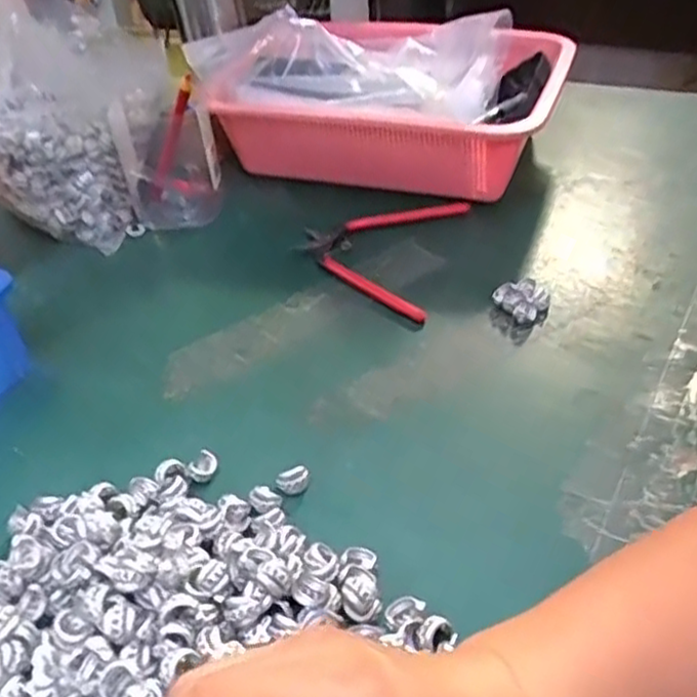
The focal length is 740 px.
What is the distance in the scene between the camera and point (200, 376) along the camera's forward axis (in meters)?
0.484

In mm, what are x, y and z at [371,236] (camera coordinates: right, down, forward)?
(18, -89, 585)

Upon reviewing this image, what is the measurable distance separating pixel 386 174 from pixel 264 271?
0.437 feet

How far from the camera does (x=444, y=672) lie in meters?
0.238

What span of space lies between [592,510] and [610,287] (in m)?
0.201

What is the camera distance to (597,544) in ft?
1.192

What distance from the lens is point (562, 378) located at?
454 millimetres

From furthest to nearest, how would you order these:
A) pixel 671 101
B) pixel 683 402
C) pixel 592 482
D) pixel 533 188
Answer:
pixel 671 101
pixel 533 188
pixel 683 402
pixel 592 482

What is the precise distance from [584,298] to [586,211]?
0.108 m

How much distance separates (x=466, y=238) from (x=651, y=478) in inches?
10.18

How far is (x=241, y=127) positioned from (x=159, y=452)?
317mm

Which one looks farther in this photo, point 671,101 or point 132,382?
point 671,101

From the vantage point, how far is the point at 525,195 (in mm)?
619

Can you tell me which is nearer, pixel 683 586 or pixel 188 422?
pixel 683 586

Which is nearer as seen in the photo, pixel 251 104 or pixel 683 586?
pixel 683 586

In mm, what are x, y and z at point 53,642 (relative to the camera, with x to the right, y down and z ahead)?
(-130, 129, 326)

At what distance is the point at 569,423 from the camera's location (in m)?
0.425

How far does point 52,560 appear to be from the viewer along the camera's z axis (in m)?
0.356

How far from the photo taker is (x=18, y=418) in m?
0.463

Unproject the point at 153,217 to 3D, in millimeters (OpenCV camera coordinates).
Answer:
(-166, -111, 629)

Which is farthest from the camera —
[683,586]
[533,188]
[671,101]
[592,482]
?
[671,101]

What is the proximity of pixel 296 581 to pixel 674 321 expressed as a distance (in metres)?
0.312

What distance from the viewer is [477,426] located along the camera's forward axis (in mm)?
413
